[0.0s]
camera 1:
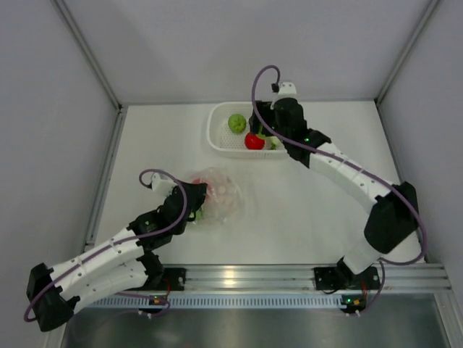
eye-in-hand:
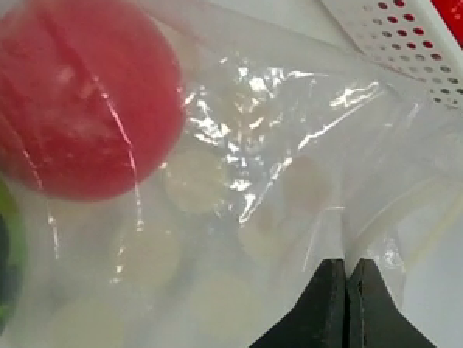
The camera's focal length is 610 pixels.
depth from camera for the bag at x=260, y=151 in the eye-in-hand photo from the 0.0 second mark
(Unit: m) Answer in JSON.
{"result_m": 0.329}

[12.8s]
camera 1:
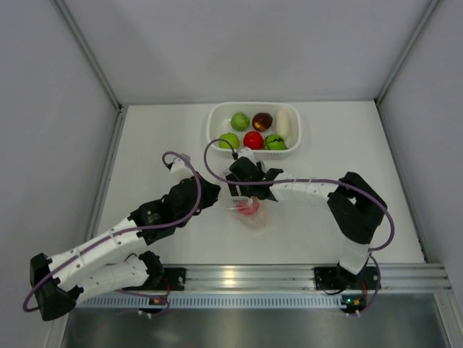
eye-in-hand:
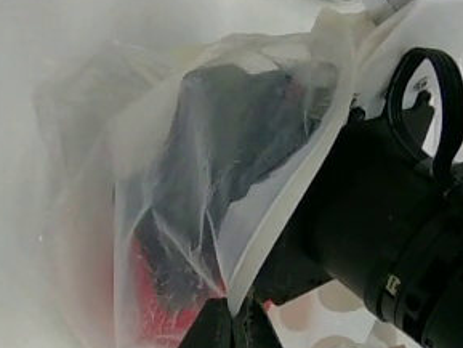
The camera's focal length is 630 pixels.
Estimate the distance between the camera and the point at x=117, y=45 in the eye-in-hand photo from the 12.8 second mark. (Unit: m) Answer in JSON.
{"result_m": 0.357}

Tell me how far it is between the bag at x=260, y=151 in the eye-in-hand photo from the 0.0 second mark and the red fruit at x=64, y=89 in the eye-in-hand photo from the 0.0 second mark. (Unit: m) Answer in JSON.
{"result_m": 0.138}

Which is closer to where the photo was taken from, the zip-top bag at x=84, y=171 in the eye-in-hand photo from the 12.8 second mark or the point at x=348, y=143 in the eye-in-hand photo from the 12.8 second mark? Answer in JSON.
{"result": "point at x=348, y=143 in the eye-in-hand photo from the 12.8 second mark"}

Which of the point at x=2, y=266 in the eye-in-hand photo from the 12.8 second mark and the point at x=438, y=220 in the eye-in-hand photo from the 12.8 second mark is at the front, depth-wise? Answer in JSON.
{"result": "point at x=438, y=220 in the eye-in-hand photo from the 12.8 second mark"}

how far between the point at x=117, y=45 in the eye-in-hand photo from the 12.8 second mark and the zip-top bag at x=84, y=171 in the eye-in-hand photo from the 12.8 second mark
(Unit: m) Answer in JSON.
{"result_m": 0.077}

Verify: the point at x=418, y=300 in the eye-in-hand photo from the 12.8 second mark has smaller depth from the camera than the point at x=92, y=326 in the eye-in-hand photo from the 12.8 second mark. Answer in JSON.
{"result": true}

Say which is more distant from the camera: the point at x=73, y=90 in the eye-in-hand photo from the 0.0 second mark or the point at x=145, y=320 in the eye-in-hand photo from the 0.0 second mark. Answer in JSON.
{"result": "point at x=145, y=320 in the eye-in-hand photo from the 0.0 second mark"}

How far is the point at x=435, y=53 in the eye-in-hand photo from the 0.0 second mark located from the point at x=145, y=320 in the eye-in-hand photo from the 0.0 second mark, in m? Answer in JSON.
{"result_m": 0.221}

